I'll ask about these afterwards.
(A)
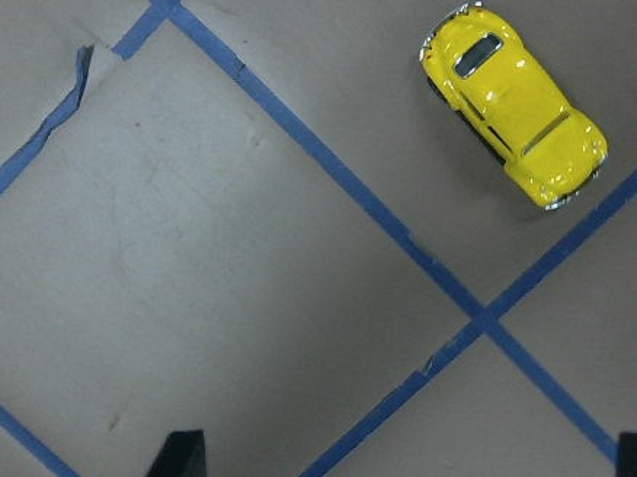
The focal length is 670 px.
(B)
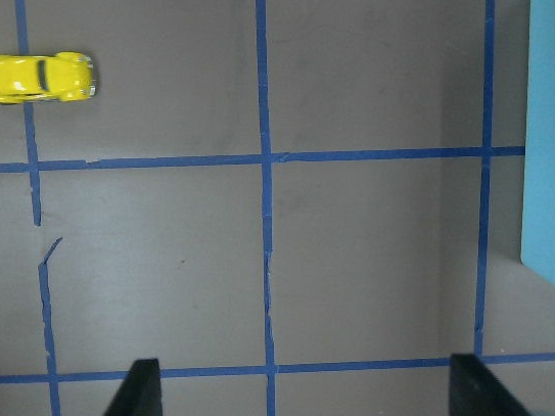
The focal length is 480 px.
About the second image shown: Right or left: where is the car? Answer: Left.
